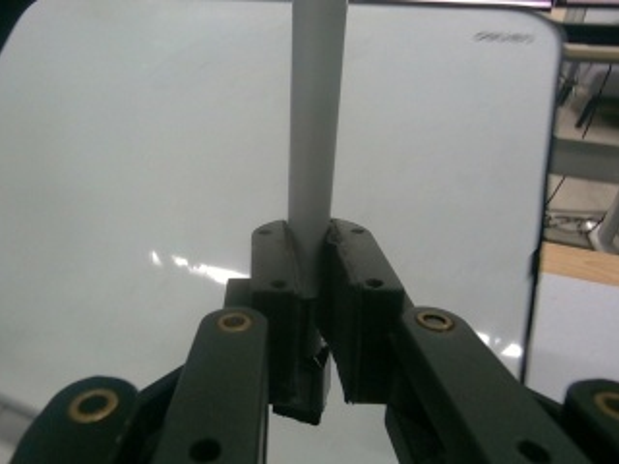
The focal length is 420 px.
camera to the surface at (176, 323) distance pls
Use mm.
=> Approximately 222 mm.
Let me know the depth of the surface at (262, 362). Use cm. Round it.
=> Approximately 6 cm.
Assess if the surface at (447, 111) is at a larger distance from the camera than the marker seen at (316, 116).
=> Yes.
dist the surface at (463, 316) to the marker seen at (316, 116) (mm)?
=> Approximately 149 mm.
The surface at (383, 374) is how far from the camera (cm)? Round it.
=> Approximately 8 cm.
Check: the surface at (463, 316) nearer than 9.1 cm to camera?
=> No.
